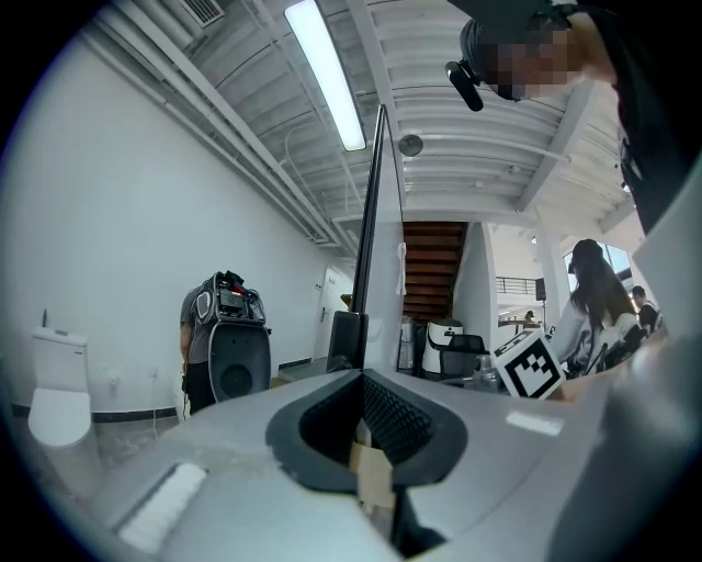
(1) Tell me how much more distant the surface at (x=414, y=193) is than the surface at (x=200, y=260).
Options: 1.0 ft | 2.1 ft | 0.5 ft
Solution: 2.1 ft
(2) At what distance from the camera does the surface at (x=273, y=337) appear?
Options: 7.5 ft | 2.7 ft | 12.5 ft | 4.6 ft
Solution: 7.5 ft
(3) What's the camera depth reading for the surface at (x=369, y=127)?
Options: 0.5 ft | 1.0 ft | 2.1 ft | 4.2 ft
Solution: 4.2 ft
